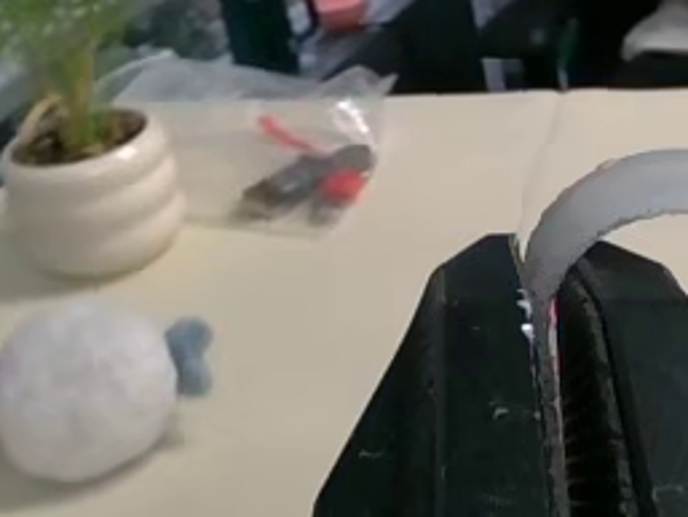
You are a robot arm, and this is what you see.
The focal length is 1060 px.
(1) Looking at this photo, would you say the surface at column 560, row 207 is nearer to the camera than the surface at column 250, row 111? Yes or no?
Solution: Yes.
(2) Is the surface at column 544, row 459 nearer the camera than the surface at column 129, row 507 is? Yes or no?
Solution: Yes.
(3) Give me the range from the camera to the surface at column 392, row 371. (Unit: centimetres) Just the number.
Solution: 8.1
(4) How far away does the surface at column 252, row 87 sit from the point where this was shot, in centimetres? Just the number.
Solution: 72.0
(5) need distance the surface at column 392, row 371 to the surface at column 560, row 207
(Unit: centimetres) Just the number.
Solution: 2.4
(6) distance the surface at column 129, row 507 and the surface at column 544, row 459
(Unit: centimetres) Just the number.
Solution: 41.5
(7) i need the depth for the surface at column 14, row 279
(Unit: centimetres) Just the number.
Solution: 63.4
